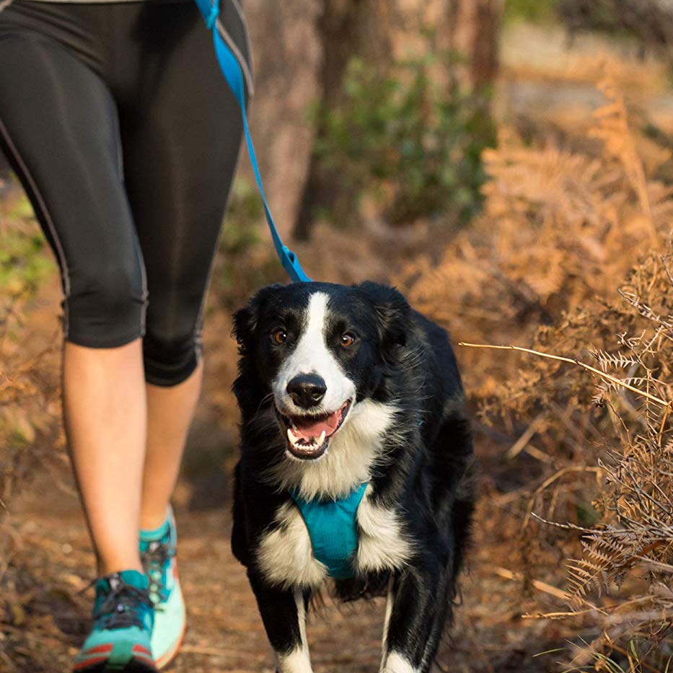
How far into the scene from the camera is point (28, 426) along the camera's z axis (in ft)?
31.6

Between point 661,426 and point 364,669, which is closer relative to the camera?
point 661,426

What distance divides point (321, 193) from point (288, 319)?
12.2 metres

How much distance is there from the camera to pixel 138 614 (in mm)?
7621

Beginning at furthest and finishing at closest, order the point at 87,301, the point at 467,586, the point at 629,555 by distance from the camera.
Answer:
the point at 467,586 > the point at 87,301 > the point at 629,555

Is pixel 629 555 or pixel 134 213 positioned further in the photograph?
pixel 134 213

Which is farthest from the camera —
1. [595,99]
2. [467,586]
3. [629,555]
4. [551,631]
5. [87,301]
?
[595,99]

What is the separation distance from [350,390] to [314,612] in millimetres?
821

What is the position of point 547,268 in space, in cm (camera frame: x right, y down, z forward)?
(75, -24, 1019)

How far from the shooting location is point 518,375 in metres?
8.76

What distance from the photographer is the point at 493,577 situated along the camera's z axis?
36.1ft

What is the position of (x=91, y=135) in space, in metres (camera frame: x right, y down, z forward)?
(-0.65, -0.54, 7.59)

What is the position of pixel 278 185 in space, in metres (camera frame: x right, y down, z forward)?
(-0.40, -1.04, 19.56)

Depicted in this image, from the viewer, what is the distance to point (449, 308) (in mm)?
10809

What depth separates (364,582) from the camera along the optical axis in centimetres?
675

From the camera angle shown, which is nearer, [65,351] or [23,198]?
[65,351]

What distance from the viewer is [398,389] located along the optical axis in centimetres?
712

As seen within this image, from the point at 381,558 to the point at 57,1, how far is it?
2.01m

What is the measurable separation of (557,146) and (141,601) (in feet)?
22.8

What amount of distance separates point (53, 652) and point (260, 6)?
10717 millimetres

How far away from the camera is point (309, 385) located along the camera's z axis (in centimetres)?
636

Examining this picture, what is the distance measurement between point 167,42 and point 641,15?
5.95m

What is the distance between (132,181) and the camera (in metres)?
8.12
